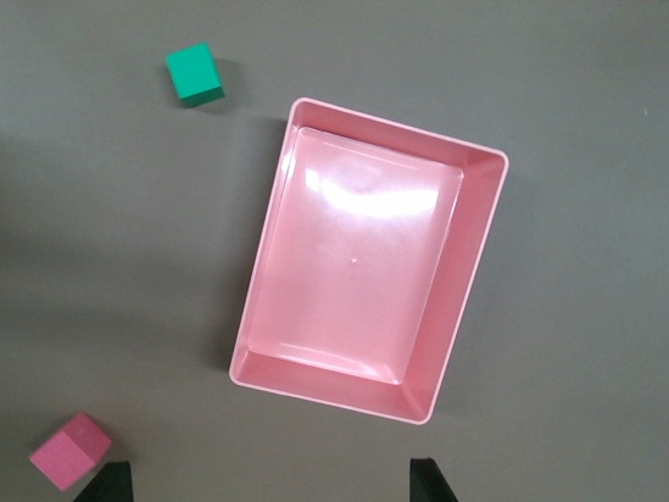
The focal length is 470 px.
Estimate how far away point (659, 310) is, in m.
0.638
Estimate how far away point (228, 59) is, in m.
0.567
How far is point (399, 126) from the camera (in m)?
0.491
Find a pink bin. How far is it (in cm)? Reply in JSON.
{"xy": [382, 207], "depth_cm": 60.4}
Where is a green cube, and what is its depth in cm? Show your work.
Position in the image: (193, 66)
Edges: (174, 82), (215, 68)
Size in pixels = √((215 − 174)² + (82 − 68)²) = 43 px
Actual size ≈ 4.9 cm
Depth = focal length × actual size / size in pixels = 470 × 4.9 / 43 = 53.6 cm
